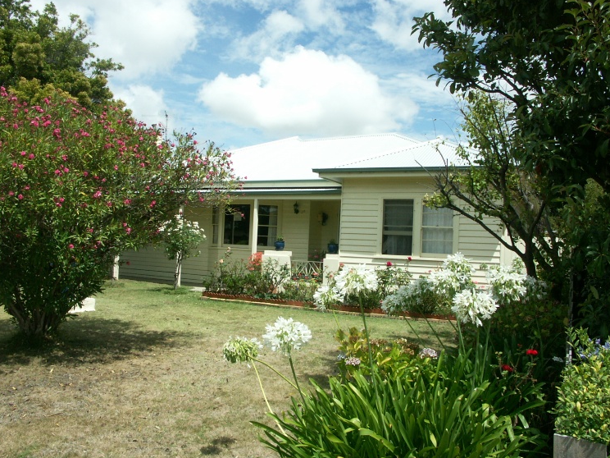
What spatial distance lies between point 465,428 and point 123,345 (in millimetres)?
6592

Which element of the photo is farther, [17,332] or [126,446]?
[17,332]

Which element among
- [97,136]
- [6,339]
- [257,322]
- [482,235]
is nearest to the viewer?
[97,136]

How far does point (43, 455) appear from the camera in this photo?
4375mm

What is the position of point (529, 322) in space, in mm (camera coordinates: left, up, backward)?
(-2067, -865, -4945)

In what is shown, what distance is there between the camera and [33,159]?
6.35m

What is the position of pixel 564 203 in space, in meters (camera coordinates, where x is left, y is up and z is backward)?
(-2.36, 0.23, -4.86)

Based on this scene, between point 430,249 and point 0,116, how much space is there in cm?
1055

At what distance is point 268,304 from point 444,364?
980 cm

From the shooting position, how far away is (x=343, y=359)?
14.4ft

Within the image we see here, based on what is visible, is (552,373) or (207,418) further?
(207,418)

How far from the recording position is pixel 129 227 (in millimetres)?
7137

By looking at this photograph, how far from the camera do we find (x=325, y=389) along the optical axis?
6277 millimetres

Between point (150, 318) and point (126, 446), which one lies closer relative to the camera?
point (126, 446)

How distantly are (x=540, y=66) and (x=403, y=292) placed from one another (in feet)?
8.72

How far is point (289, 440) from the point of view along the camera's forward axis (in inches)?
133

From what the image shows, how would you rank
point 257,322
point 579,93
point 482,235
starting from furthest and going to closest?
1. point 482,235
2. point 257,322
3. point 579,93

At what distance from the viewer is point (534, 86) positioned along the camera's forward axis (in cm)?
525

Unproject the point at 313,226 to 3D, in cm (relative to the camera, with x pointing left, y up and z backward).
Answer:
(-31, 8, -1933)

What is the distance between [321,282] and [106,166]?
854cm

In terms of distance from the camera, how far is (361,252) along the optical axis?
14.9 meters

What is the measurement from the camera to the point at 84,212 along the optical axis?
6.59 metres

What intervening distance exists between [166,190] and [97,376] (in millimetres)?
2830
